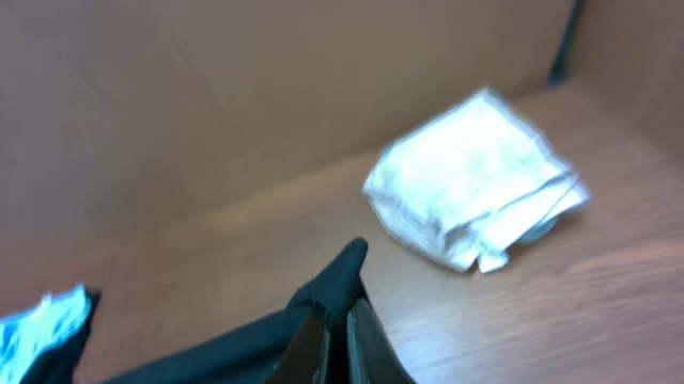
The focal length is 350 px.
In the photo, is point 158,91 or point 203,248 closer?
point 158,91

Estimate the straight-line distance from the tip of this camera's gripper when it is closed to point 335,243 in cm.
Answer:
57.4

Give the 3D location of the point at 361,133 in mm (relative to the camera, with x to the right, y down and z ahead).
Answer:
(49, -120, 737)

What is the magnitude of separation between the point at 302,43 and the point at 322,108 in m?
0.138

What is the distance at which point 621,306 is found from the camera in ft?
1.573

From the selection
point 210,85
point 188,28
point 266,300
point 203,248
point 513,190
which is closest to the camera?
point 188,28

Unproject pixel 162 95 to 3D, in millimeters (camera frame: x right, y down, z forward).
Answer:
(-285, -155, 560)

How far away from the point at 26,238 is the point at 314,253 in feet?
2.150

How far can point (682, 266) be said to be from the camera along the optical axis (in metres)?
0.488

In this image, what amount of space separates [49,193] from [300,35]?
0.580 m

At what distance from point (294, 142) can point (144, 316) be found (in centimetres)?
45.9

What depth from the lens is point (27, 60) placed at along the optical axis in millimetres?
470

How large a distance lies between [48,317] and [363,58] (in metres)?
0.838

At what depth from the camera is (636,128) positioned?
24.34 inches

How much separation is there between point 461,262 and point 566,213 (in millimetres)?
208

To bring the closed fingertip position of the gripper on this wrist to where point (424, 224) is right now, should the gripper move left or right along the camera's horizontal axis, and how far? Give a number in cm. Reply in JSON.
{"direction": "right", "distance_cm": 13.4}

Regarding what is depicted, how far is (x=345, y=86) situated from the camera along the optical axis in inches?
24.90

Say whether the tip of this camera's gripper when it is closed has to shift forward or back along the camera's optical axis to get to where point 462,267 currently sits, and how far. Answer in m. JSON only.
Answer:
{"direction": "forward", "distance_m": 0.445}

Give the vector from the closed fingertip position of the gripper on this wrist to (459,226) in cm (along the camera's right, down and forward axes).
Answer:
(18.0, 1.9, 42.3)

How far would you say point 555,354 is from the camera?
468 millimetres

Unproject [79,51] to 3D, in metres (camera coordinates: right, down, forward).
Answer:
(-0.360, -0.193, 0.477)

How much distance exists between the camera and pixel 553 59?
694mm

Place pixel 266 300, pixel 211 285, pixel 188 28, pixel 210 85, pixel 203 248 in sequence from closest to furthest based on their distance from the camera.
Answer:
pixel 188 28 → pixel 210 85 → pixel 266 300 → pixel 211 285 → pixel 203 248

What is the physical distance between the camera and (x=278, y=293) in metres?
0.636

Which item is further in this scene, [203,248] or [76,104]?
[203,248]

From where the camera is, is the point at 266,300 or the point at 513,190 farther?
the point at 266,300

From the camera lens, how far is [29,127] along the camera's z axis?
55.1 cm
